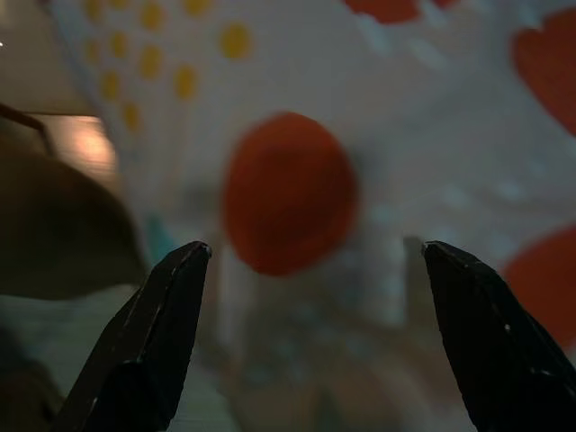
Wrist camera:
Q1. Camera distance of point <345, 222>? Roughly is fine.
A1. Point <345, 222> appears at a camera distance of 0.13 m.

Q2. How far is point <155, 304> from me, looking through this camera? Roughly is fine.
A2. The estimated depth of point <155, 304> from the camera is 0.08 m.

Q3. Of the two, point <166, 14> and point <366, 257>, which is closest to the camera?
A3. Between point <166, 14> and point <366, 257>, the one closer to the camera is point <366, 257>.

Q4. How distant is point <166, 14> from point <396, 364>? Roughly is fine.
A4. As the crow flies, point <396, 364> to point <166, 14> is 0.16 m.

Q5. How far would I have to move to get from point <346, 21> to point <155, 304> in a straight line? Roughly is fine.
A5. Straight-line distance, point <346, 21> to point <155, 304>: 0.11 m.

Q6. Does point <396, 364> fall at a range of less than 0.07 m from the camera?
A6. no

